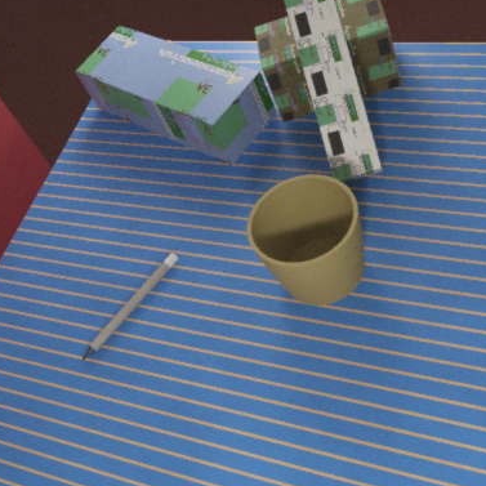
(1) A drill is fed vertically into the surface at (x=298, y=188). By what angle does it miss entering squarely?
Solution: about 85 deg
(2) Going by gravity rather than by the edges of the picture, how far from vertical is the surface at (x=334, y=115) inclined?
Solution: about 53 deg
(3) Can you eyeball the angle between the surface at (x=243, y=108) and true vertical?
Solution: about 0 deg
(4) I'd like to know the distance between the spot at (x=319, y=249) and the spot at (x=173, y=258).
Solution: about 5.9 in
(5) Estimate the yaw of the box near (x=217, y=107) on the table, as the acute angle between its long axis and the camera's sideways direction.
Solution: about 39 deg
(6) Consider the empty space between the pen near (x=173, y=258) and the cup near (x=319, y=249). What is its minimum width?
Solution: about 4.4 in
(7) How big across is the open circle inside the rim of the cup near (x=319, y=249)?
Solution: about 3.6 in
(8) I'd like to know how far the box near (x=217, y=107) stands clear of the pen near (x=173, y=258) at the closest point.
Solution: about 4.9 in
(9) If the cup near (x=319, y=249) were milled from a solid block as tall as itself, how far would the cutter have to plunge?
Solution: about 3.1 in
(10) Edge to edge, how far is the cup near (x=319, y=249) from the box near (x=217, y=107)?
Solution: about 5.2 in
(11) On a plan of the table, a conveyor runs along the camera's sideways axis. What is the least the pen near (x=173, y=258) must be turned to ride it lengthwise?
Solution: about 49 deg
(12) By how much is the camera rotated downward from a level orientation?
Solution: about 50 deg
